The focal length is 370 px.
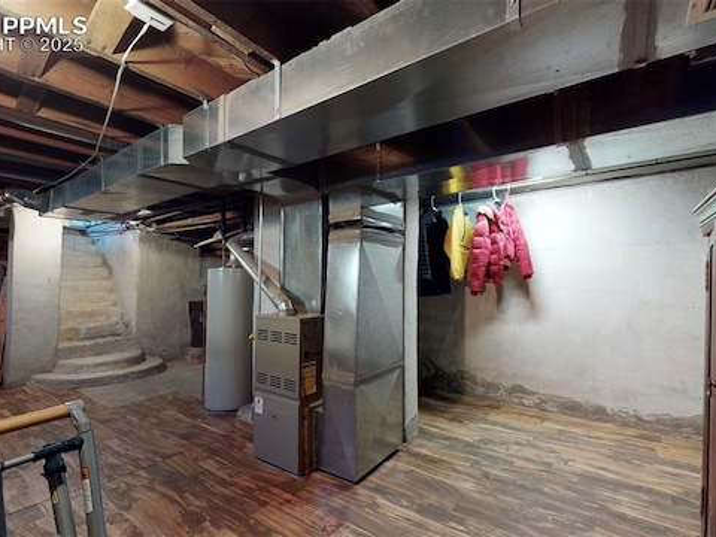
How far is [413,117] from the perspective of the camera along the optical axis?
1486 mm

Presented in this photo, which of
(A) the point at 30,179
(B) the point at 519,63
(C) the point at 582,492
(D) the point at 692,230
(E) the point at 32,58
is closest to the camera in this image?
(B) the point at 519,63

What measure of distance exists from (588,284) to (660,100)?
2.27 m

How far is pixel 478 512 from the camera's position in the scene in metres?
2.05

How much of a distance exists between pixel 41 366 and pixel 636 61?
6254mm

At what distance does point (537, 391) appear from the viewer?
11.7 ft

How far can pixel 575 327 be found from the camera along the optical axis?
3.37 m

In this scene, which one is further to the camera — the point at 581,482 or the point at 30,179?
the point at 30,179

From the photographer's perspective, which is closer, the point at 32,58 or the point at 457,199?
the point at 32,58

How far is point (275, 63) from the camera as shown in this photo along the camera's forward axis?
1.55m

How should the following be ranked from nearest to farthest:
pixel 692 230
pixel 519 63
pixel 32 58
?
pixel 519 63 < pixel 32 58 < pixel 692 230

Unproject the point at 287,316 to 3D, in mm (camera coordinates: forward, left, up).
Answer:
(2643, 491, -342)

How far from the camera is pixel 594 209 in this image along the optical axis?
3265 mm

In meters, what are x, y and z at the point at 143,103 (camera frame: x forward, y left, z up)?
(2.13, 1.18, 0.92)

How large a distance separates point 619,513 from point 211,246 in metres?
6.40

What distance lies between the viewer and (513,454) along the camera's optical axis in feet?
8.80

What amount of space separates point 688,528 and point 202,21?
10.9 ft

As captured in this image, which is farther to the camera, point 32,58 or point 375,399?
point 375,399

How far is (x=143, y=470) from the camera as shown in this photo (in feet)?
8.61

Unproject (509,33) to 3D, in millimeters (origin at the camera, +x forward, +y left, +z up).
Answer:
(963, -406, 626)

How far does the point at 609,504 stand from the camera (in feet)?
6.77

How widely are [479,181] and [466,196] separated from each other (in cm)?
164

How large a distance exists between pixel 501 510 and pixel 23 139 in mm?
4084
